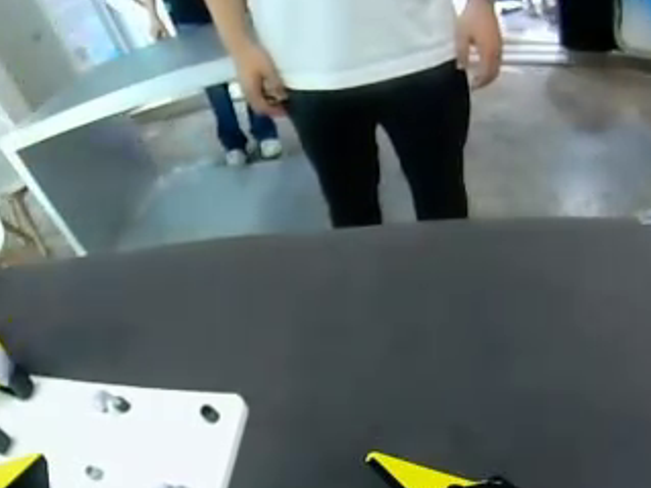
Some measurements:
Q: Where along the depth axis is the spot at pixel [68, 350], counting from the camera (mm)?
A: 362
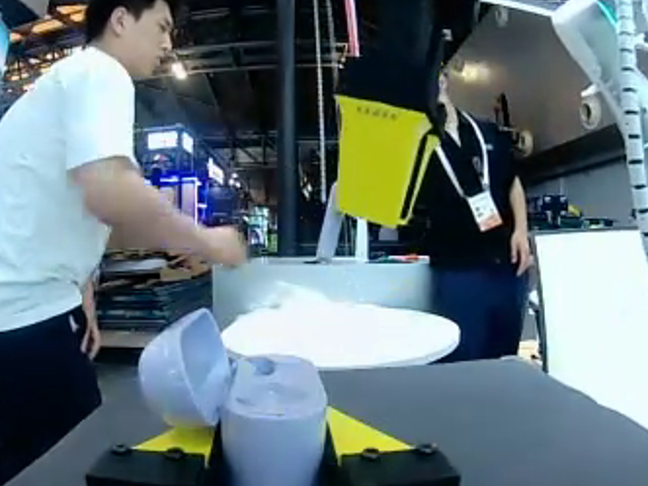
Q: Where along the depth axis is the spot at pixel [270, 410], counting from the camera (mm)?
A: 87
